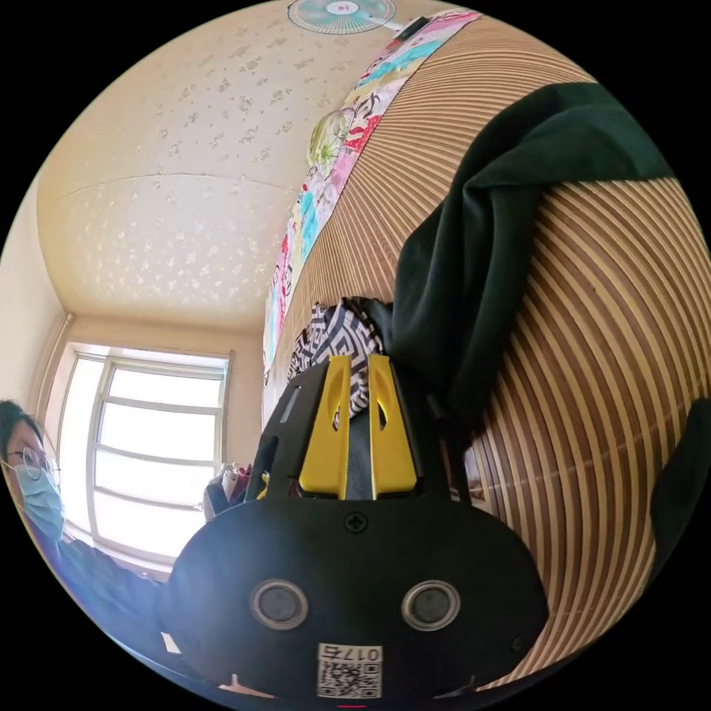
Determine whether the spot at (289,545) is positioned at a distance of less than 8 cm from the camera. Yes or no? yes
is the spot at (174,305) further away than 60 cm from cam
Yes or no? yes
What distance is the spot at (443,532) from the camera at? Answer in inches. 1.6
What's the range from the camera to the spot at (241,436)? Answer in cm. 142.5
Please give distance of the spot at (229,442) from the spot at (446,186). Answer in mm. 1785
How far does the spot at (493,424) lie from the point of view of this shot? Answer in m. 0.097
